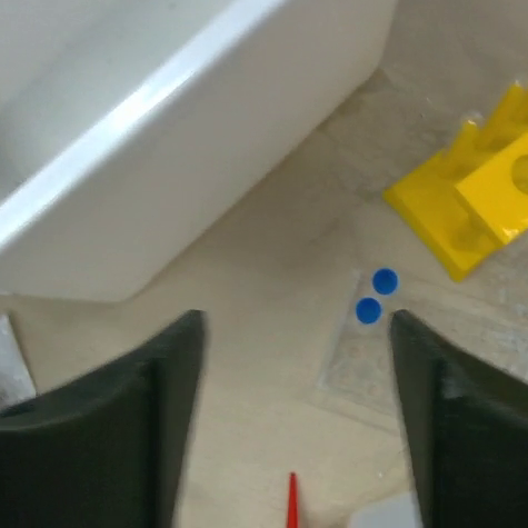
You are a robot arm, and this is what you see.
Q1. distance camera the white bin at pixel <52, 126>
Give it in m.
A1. 0.356

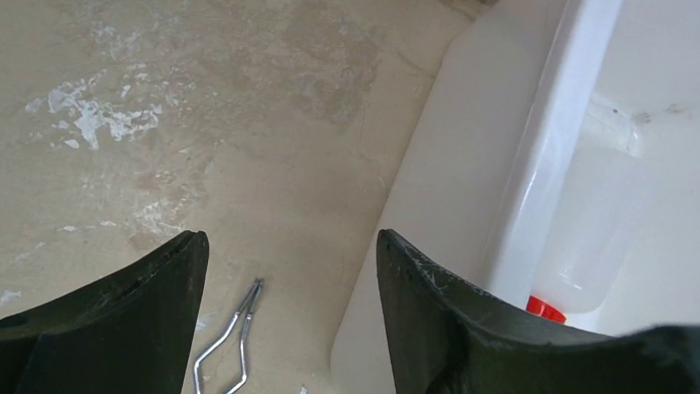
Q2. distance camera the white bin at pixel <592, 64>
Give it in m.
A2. 0.145

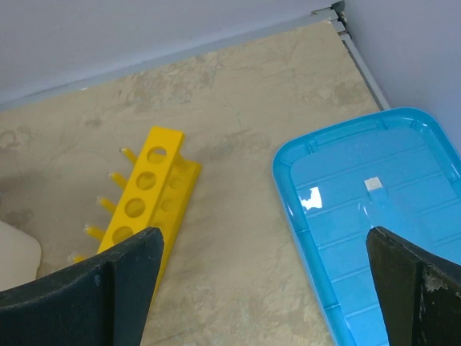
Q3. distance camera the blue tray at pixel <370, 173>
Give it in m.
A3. 0.455

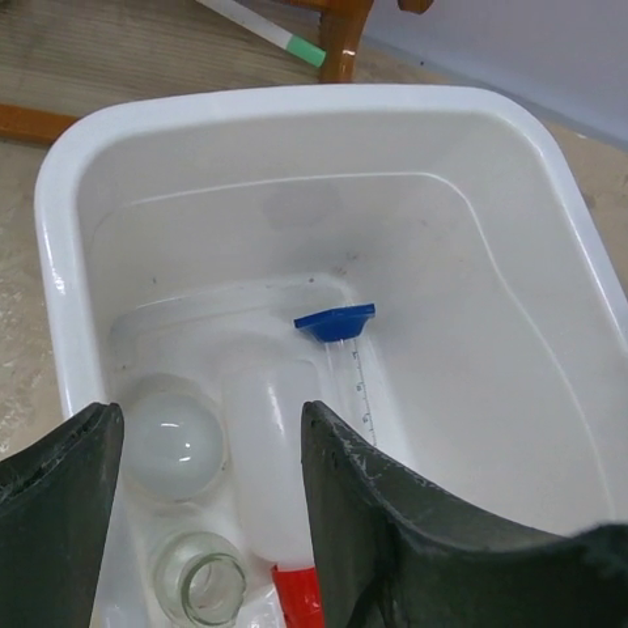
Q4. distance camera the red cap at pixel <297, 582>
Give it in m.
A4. 0.302

